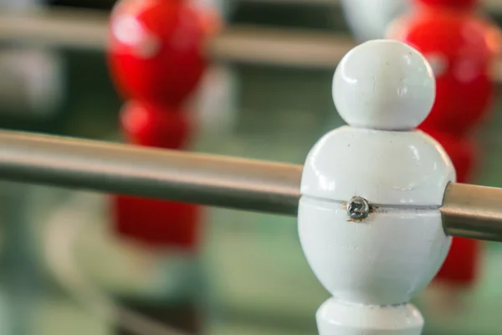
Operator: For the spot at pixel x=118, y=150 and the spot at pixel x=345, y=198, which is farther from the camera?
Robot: the spot at pixel x=118, y=150
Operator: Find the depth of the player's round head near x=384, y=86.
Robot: 28.8 centimetres
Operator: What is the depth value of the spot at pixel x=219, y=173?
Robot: 31.4 centimetres
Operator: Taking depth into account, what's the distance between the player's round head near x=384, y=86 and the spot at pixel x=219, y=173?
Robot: 4.9 centimetres
